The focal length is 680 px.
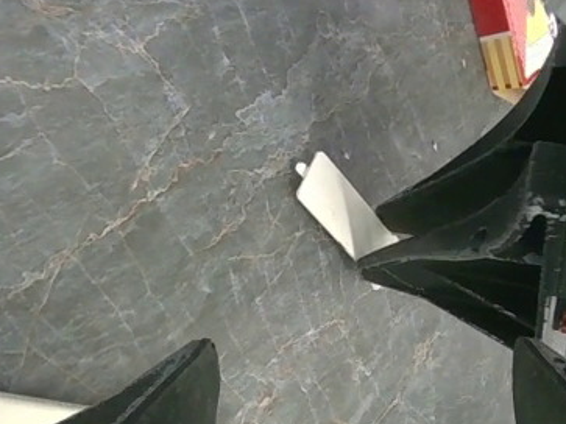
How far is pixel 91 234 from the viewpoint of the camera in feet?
0.674

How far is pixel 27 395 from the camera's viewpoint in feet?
0.621

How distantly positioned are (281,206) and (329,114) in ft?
0.160

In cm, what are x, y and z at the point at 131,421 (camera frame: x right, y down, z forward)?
(-2.2, 3.1, 10.0)

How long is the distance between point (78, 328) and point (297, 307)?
0.295 ft

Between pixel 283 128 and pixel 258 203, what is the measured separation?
3.2 centimetres

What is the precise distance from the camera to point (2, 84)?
190mm

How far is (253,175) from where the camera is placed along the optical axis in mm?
251

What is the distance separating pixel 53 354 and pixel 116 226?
41 millimetres

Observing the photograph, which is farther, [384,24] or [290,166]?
[384,24]

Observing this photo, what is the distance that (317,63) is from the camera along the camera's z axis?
0.280m

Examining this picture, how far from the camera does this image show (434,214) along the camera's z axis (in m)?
0.265

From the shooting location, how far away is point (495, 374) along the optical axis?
380 millimetres

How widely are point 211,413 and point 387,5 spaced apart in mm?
230

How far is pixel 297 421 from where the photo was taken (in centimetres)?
26.1

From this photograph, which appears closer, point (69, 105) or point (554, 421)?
point (554, 421)

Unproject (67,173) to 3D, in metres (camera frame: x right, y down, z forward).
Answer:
(-0.060, -0.010, 0.202)

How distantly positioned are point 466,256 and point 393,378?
11.5cm

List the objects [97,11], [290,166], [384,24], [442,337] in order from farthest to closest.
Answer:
[442,337] > [384,24] > [290,166] > [97,11]

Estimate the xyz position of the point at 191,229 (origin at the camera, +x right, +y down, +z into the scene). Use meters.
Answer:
(-0.030, 0.006, 0.230)

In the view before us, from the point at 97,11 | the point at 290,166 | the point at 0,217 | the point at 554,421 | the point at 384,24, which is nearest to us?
the point at 554,421

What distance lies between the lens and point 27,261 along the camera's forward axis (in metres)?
0.192

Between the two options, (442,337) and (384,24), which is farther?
(442,337)
